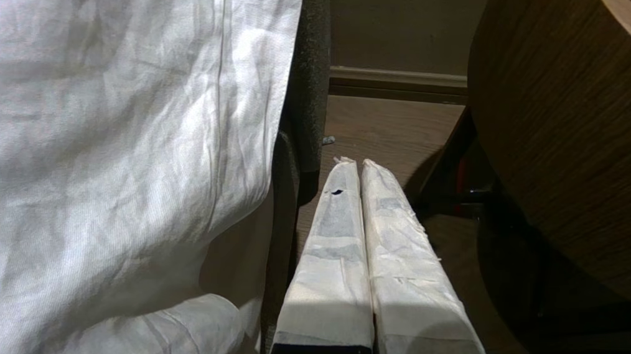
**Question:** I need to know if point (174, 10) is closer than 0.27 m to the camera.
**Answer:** Yes

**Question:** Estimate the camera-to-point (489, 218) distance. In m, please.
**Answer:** 0.722 m

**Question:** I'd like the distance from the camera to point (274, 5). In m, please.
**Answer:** 0.201 m

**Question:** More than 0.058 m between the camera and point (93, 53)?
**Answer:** Yes

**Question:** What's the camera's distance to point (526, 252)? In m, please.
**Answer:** 0.702 m

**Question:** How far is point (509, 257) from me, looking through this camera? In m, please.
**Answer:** 0.700 m

